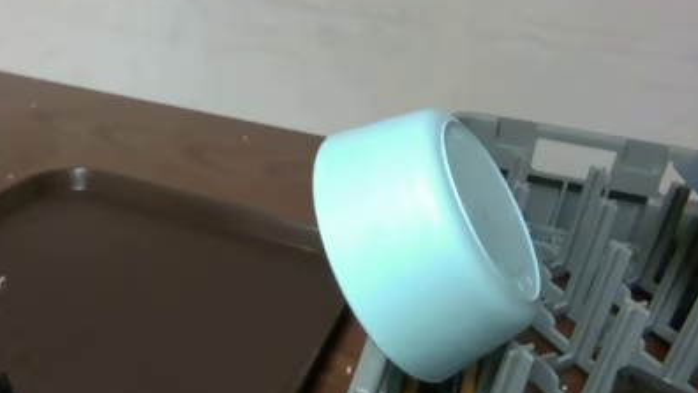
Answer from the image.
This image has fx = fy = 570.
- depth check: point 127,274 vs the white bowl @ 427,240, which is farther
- point 127,274
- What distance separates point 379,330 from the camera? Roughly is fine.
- about 21 cm
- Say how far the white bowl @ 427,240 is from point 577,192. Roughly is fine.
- about 31 cm
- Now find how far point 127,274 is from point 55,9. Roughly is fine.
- about 45 cm
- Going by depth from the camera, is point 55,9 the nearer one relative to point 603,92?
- no
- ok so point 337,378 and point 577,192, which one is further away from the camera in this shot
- point 577,192
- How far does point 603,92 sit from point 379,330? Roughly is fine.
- about 44 cm
